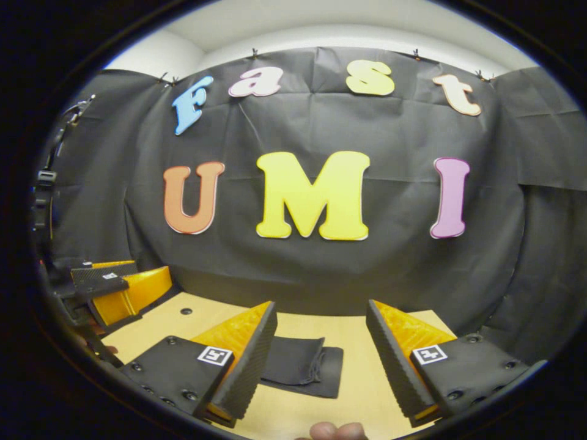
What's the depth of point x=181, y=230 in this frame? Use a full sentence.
Measured from the camera, point x=181, y=230 is 665 millimeters away.

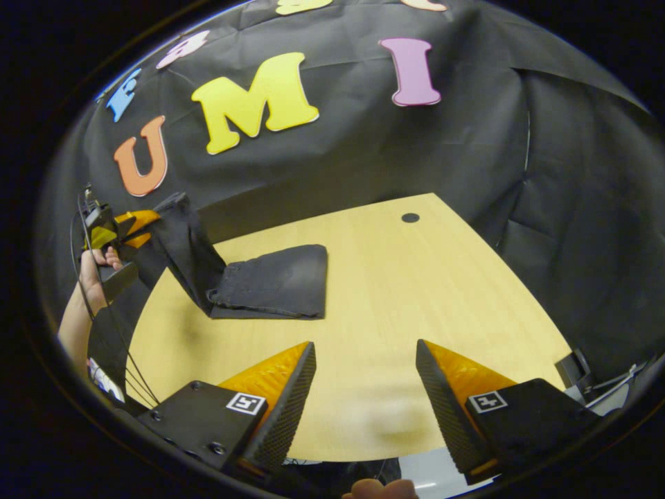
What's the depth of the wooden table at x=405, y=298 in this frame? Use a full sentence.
Measured from the camera, the wooden table at x=405, y=298 is 398 millimeters away.

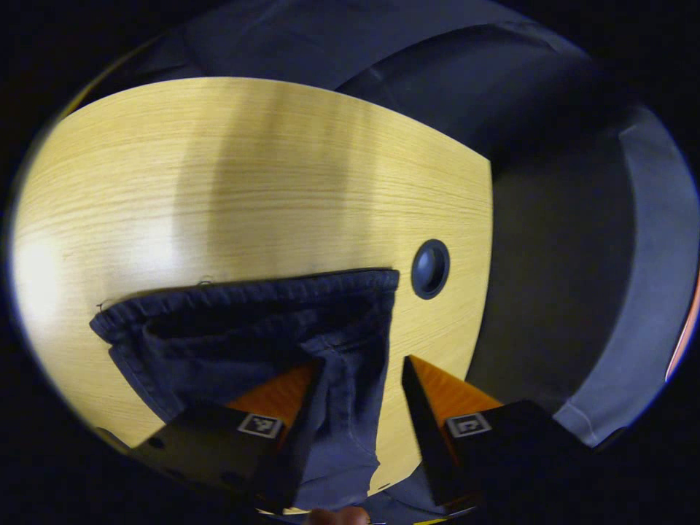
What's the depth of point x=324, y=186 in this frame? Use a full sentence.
Measured from the camera, point x=324, y=186 is 159 millimeters away.

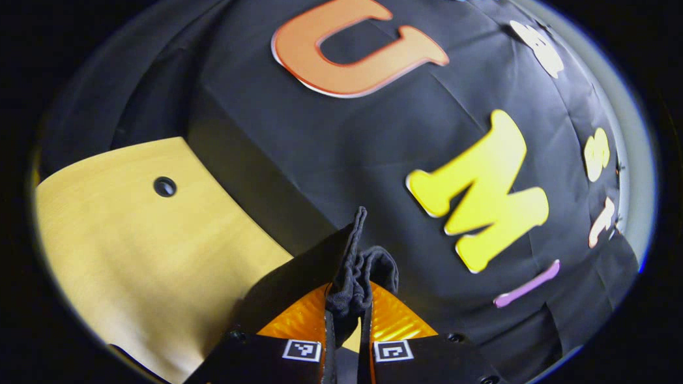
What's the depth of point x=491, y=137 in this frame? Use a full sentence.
Measured from the camera, point x=491, y=137 is 349 millimeters away.

